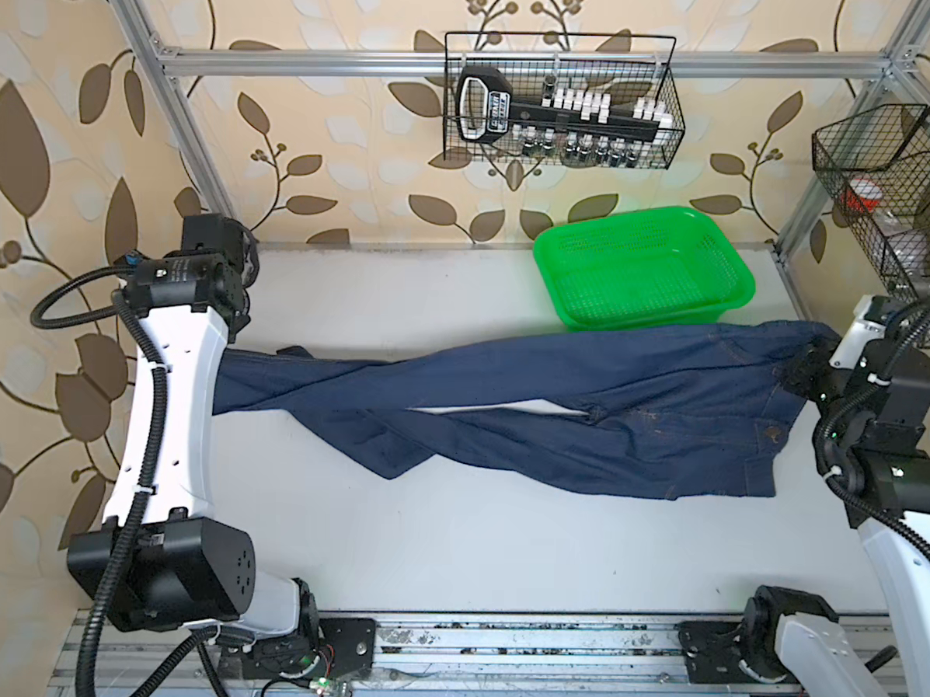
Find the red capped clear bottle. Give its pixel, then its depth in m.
(904, 246), 0.815 m
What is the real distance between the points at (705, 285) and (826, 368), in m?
0.515
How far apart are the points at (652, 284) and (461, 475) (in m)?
0.554
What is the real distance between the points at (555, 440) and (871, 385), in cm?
47.3
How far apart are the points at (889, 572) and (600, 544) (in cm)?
43.4
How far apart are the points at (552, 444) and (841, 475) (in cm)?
44.4
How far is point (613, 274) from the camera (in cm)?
118.1
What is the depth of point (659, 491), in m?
0.861
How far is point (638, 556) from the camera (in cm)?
87.9
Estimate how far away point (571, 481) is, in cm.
88.6
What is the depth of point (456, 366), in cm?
84.3
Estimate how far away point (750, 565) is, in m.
0.869
